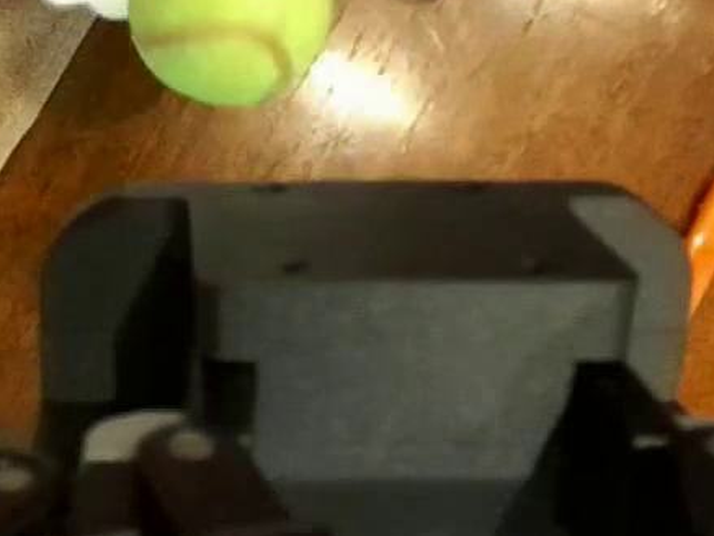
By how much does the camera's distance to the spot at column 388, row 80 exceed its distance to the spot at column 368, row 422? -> My estimate is 35.7 cm.
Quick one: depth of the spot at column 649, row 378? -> It's 15.9 cm away.
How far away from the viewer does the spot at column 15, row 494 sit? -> Close to 11.1 cm.
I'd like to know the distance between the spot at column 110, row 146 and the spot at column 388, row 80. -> Looks like 11.9 cm.
